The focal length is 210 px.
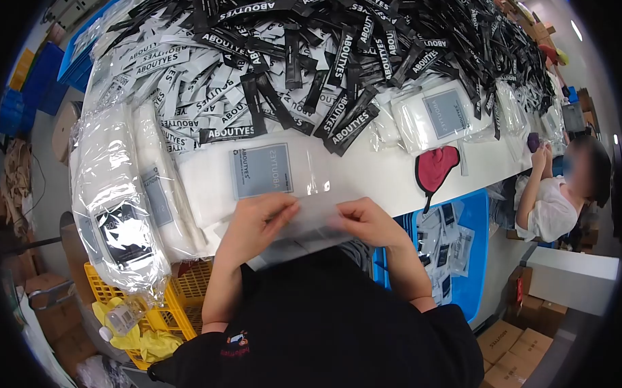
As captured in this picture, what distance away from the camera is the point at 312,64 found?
0.296 meters

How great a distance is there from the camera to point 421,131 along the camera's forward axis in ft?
1.146

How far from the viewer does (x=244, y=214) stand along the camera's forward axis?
236 millimetres

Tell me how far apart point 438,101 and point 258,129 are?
35.2 centimetres

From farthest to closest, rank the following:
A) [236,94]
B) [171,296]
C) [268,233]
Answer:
[171,296], [236,94], [268,233]

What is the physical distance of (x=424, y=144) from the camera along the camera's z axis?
35.5cm

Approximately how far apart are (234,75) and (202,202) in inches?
8.65

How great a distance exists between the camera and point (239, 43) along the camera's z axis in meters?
0.242

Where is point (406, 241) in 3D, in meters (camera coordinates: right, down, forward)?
(0.147, 0.074, 0.293)

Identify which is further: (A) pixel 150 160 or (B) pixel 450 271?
(B) pixel 450 271

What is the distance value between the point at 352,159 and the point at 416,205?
0.581 feet

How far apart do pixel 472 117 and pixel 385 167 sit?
0.234 m

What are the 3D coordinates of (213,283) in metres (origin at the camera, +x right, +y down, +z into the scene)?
(-0.145, 0.134, 0.266)

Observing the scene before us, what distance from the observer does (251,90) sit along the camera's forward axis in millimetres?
295

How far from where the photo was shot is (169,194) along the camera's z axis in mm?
287

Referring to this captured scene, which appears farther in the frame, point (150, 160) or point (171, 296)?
point (171, 296)

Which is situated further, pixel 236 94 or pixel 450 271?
pixel 450 271

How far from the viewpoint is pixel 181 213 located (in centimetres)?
30.3

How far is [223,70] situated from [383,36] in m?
0.289

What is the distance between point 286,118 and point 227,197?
0.173 metres

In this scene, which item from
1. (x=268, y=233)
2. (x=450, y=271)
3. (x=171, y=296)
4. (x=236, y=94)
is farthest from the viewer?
(x=450, y=271)

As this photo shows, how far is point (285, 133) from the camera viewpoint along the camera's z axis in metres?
0.362

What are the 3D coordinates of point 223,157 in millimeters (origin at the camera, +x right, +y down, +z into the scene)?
(-151, -62, 334)
